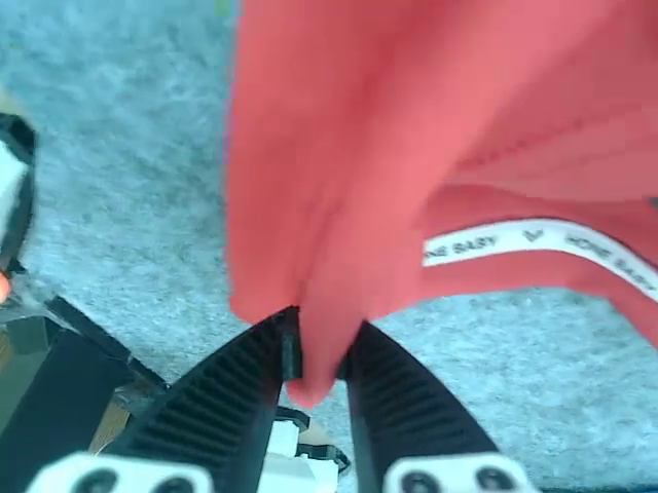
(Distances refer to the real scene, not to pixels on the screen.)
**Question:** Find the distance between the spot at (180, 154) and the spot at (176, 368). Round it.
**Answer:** 12 centimeters

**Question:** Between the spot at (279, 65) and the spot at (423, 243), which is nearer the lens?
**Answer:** the spot at (279, 65)

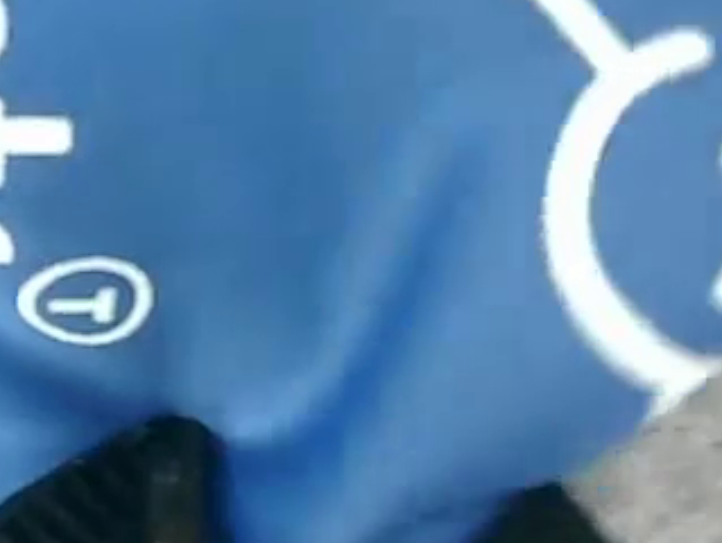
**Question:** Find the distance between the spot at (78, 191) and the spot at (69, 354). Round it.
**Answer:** 2 centimeters

